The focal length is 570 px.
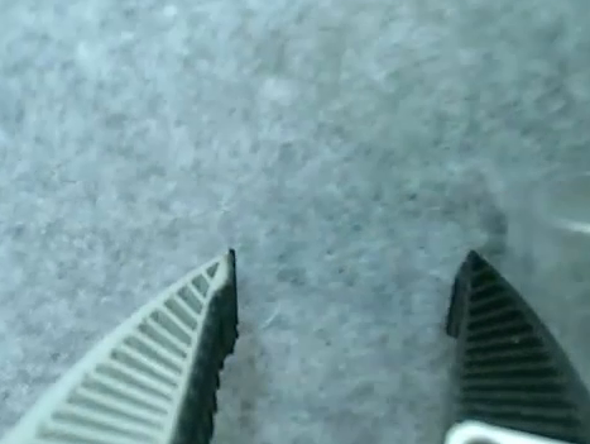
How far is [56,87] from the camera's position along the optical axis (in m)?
0.129

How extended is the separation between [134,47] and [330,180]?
0.053m

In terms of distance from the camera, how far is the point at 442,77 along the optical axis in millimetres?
124

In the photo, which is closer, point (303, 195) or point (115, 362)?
point (115, 362)

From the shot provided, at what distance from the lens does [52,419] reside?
3.35 inches

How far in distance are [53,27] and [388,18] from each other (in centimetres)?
7.3

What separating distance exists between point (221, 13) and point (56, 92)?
0.042m

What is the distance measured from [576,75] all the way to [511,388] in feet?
0.233

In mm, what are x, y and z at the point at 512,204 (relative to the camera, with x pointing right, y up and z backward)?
(50, 4, -132)

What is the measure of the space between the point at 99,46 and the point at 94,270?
0.054 m

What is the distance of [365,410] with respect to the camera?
0.494ft

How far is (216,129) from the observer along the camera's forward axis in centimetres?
12.9

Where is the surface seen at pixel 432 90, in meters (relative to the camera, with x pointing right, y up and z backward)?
(0.030, 0.029, -0.125)

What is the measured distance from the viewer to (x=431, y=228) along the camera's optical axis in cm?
13.4

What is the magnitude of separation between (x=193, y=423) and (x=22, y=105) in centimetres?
8.4

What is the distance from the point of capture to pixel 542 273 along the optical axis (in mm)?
136

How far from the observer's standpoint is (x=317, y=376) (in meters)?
0.148

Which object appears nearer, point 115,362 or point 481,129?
point 115,362

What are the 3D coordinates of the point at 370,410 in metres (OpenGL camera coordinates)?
(0.020, -0.049, -0.150)

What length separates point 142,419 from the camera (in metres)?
0.087
